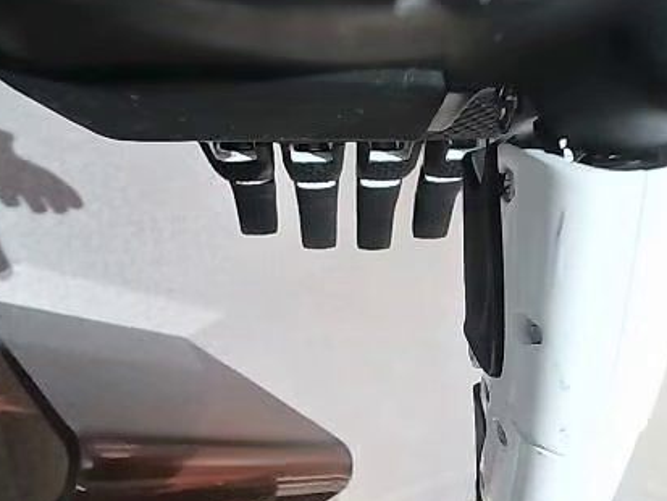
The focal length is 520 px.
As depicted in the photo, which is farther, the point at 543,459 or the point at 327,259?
the point at 327,259

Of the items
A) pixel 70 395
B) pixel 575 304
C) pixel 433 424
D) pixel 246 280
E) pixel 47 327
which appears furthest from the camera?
pixel 433 424

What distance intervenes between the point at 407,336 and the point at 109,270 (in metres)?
0.60

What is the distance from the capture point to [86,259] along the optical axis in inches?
23.97

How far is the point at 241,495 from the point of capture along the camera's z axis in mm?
373

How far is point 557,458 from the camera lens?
77 mm

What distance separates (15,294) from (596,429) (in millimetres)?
624

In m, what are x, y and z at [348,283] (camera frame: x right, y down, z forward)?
(0.023, 0.057, 0.904)

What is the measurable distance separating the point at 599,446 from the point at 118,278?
0.64 meters

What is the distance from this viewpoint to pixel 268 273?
2.578 feet

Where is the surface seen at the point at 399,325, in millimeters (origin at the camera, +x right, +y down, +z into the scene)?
(127, 147, 1012)

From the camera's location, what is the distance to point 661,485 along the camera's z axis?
140.4 cm

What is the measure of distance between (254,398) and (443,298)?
666 mm

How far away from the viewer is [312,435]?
1.501 ft

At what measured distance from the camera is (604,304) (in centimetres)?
6.4

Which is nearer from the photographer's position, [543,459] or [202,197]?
[543,459]

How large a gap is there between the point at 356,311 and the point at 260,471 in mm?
547

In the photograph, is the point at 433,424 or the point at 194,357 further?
the point at 433,424

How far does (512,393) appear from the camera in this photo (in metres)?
0.08

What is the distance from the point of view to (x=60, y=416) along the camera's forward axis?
12.93 inches

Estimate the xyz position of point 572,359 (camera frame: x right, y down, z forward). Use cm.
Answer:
(3.2, 1.5, 6.9)

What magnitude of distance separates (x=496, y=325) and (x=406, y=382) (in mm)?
1002

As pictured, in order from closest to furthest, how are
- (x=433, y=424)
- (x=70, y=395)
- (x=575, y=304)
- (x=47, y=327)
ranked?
(x=575, y=304) → (x=70, y=395) → (x=47, y=327) → (x=433, y=424)
